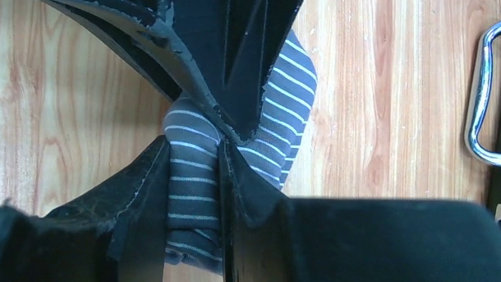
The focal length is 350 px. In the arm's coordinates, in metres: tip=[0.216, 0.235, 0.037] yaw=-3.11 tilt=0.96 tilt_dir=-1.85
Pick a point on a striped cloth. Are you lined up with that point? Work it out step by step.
Striped cloth: at (194, 136)
Where the gripper would land if it went straight down: (195, 146)
Error right in the picture ≈ -0.006 m
Error up in the picture ≈ 0.005 m
Picture right, in the arm's axes = (cos(yaw), sin(yaw)) = (cos(-3.11), sin(-3.11)) = (-1.000, -0.032)
Picture up, in the arm's axes = (-sin(yaw), cos(yaw)) = (0.032, -1.000)
Move = error right * picture right + error up * picture up = -0.006 * (-1.000, -0.032) + 0.005 * (0.032, -1.000) = (0.006, -0.005) m
New position = tip + move = (0.216, 0.235) + (0.006, -0.005) = (0.222, 0.230) m
Distance to move = sqrt(0.006^2 + (-0.005)^2) = 0.008 m
Lined up (within 0.02 m)? 0.008 < 0.02, so yes
